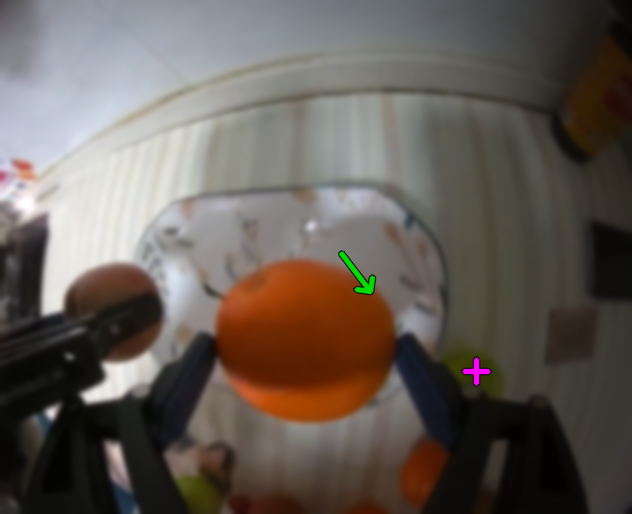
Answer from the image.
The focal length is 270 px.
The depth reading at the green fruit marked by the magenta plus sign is 13.6 cm.
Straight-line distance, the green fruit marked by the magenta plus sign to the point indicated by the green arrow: 10.5 cm.
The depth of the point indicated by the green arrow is 10.3 cm.
